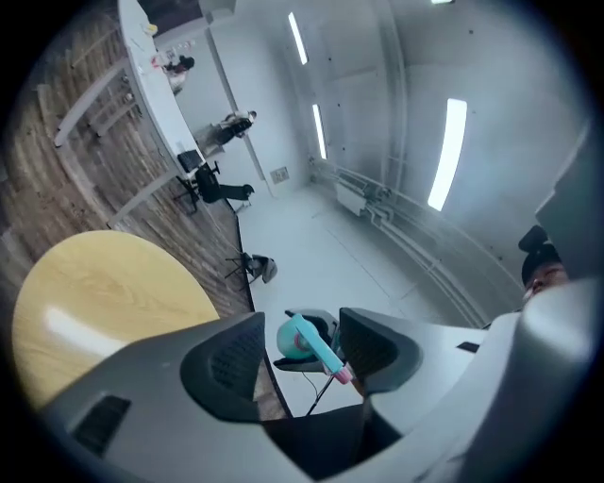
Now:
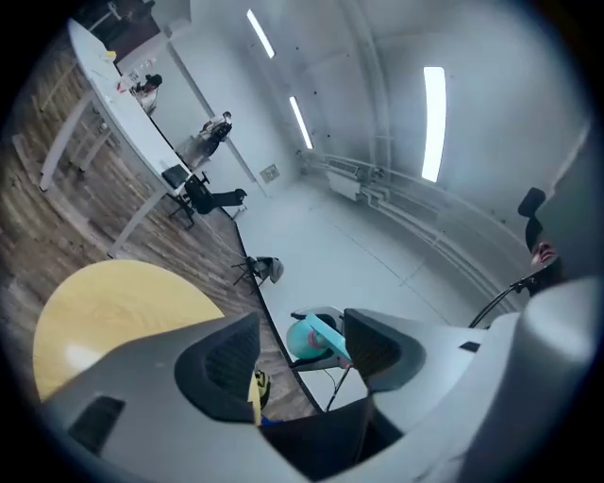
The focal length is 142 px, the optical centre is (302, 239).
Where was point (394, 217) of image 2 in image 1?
[393, 238]
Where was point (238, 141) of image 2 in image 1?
[254, 139]
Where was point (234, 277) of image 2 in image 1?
[227, 271]
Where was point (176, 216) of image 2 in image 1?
[180, 200]
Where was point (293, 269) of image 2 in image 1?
[286, 272]
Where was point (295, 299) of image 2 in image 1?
[285, 301]
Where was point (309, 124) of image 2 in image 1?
[326, 135]
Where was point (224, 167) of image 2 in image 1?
[236, 161]
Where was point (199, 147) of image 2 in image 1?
[215, 136]
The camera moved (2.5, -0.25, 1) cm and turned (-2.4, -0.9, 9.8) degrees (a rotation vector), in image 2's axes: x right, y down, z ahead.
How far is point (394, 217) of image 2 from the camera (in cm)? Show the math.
Match in image 1: (393, 238)
Lens distortion: too large to triangulate
Depth by eye ~ 239.1 cm
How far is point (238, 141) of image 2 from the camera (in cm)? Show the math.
Match in image 1: (254, 139)
Lens distortion: too large to triangulate
Depth by eye ~ 354.3 cm
